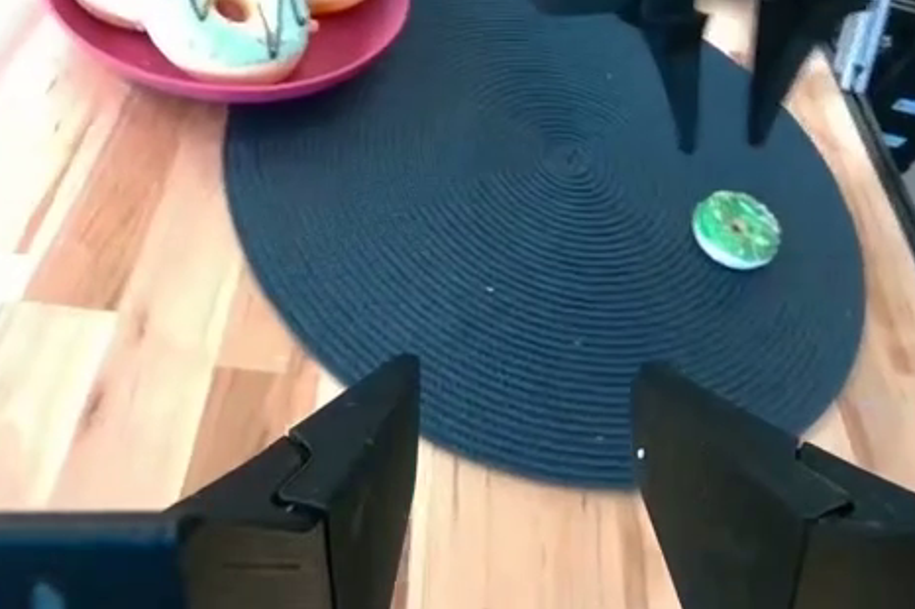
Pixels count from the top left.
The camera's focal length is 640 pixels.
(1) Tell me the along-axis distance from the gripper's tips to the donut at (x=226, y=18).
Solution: 252 millimetres
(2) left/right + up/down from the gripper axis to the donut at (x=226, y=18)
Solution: Left: 139 millimetres, up: 71 millimetres
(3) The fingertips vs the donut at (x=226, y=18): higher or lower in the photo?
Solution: Lower
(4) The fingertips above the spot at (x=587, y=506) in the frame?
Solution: Yes
